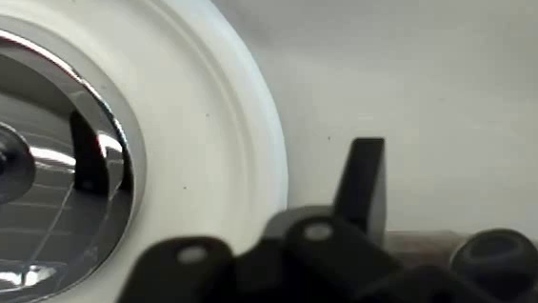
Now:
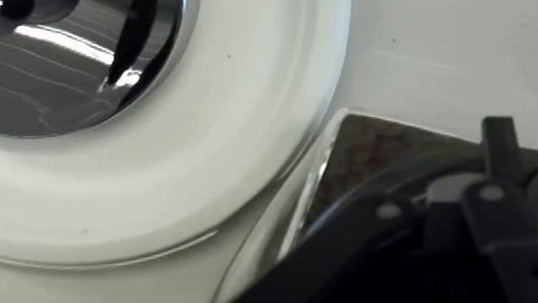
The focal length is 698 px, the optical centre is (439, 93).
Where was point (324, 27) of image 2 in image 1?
[261, 152]
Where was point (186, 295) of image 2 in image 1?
out of view
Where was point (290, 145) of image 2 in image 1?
hidden
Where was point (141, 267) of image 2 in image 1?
out of view
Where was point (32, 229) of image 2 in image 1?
out of view
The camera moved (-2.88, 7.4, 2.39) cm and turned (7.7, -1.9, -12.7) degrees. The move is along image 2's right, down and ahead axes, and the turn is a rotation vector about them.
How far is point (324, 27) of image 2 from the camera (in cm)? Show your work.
Match in image 1: (261, 152)
Lens distortion: small
Corrected for the turn = (261, 152) rotated by (-7.7, 1.9, 12.7) degrees = (263, 208)
Parallax in y = 208 - 27 = 181 px
Pixels from centre = 208 - 93 = 115 px
Depth = (focal length * move down - pixels from centre * move ahead) / parallax = (698 * 7.4 - 115 * 2.39) / 181 = (5165.2 - 274.85) / 181 = 4890.35 / 181 = 27.0 cm
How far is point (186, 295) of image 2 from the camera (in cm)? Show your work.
Match in image 1: out of view, so can't triangulate
Depth ~ 31.2 cm
